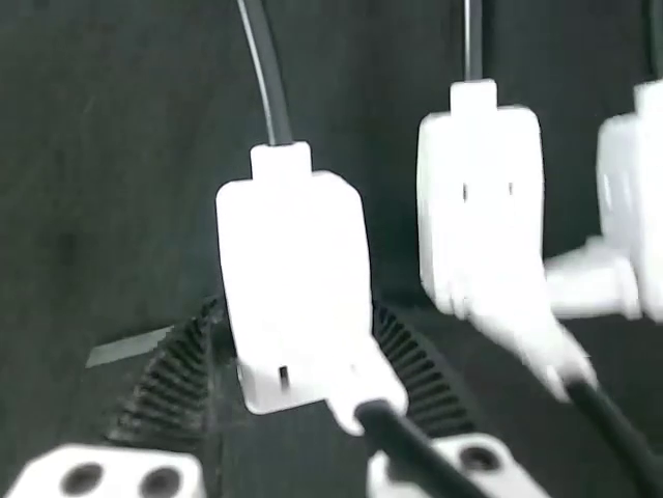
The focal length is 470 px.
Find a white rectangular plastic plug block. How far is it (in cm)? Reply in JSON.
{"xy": [480, 163], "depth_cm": 11.6}
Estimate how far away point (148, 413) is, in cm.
8.5
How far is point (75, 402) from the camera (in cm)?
15.8
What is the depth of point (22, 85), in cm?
13.0
